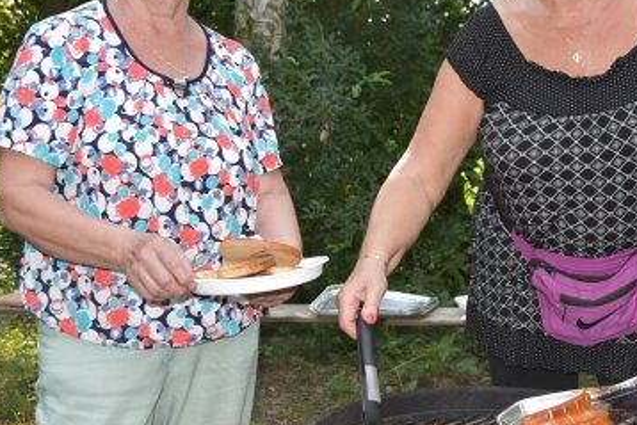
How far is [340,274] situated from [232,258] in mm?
4210

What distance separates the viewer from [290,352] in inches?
255

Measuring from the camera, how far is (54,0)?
30.1 ft

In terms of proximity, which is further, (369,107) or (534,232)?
(369,107)

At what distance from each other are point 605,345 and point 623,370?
84 mm

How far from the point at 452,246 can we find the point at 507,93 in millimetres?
4171

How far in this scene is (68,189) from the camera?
2.33m

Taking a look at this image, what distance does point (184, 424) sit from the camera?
2620 mm

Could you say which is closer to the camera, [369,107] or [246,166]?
[246,166]

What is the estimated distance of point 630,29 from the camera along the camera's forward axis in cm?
238

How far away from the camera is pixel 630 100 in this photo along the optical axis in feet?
7.65

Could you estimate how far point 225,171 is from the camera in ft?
8.03

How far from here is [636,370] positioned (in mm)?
2496

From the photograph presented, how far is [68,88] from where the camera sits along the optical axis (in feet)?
7.44

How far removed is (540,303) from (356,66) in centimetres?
398

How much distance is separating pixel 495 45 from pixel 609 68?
29 centimetres

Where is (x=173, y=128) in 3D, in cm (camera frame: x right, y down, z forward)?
(-33, -19, 236)

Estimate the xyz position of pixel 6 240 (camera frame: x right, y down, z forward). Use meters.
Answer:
(-2.54, 0.23, 8.67)

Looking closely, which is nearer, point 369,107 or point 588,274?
point 588,274

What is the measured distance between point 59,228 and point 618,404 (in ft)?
4.41

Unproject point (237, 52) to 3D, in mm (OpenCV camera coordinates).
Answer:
(-205, -412, 2649)
